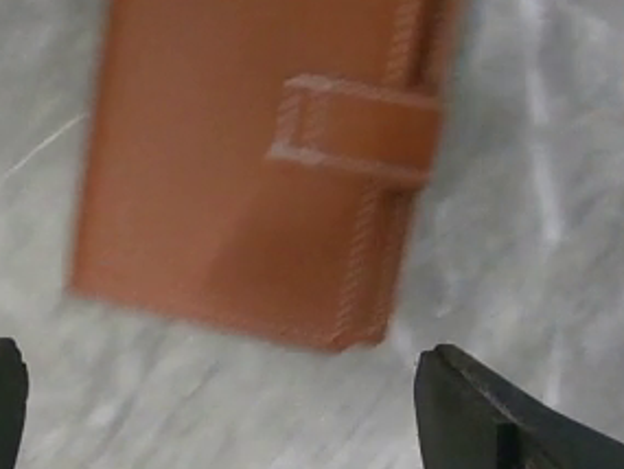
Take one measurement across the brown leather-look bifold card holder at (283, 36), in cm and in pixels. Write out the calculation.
Real span ≈ 7.8 cm
Opposite edges: (99, 74), (439, 129)
Span in the image = √((439 − 99)² + (129 − 74)²) = 344 px
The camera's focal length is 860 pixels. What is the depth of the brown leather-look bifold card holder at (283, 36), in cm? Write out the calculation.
Depth = focal length × real span ÷ span in the image = 860 × 7.8 ÷ 344 = 19.5 cm
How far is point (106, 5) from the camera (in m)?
0.208
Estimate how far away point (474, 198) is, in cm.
21.2
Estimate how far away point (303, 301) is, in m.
0.199
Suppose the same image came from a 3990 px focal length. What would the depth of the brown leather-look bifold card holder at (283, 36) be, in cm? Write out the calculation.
Depth = focal length × real span ÷ span in the image = 3990 × 7.8 ÷ 344 = 90.5 cm
